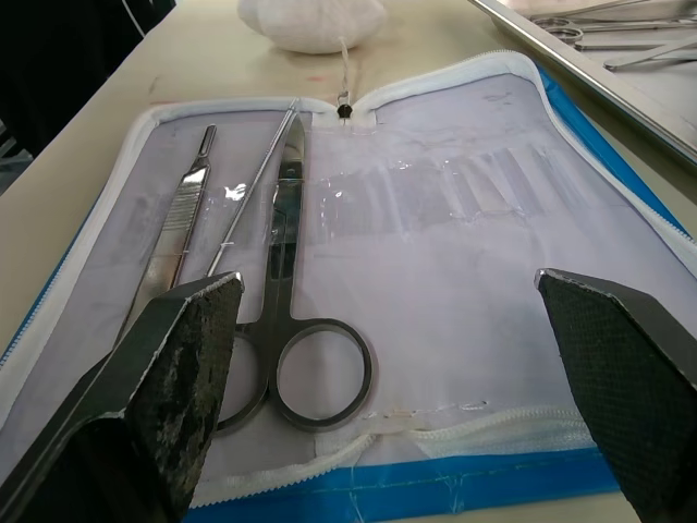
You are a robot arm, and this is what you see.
Give me the range from the camera to the point at (604, 251). Measure in centimeters. A rough figure will do. Answer in a sentence.
Relative to the camera, the point at (604, 251) sits at a depth of 11 cm.

What's the range from the camera to the point at (186, 242)? Measure in centimeters. A rough figure will do. Answer in a sentence.
The depth at the point at (186, 242) is 13 cm.

i need the depth for the point at (471, 376)
Measure in centimeters. A rough figure will do. Answer in a sentence.
In this image, the depth of the point at (471, 376) is roughly 9 cm.

Give the depth of the point at (598, 392) relative to the camera. Measure in centimeters. A rough figure will do. Answer in a sentence.
The point at (598, 392) is at a depth of 8 cm.

In this picture, how far from the camera is the point at (532, 435)? Measure in centimeters. A rough figure will do. Answer in a sentence.
The camera is separated from the point at (532, 435) by 8 cm.

What's the z-distance of the point at (674, 332) from the camera? Measure in centimeters. A rough figure will do. Answer in a sentence.
The distance between the camera and the point at (674, 332) comes out to 6 cm.

